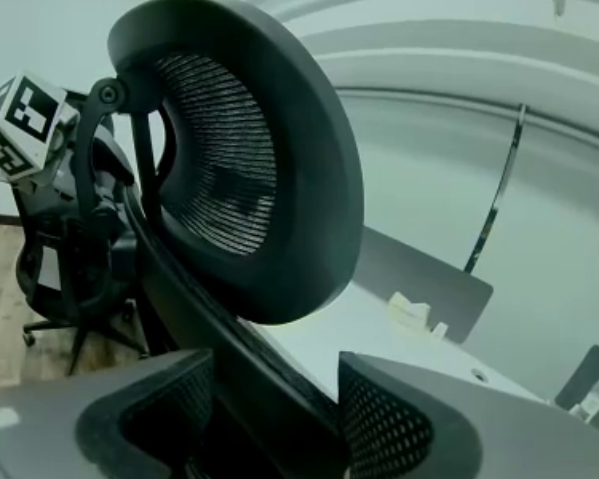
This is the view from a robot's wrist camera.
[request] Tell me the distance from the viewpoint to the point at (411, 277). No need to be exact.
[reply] 84 cm.
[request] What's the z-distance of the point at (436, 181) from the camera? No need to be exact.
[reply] 107 cm.
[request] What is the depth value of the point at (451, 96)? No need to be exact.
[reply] 100 cm.
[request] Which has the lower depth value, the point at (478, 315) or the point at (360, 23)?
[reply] The point at (478, 315).
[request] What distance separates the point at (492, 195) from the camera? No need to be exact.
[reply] 91 cm.
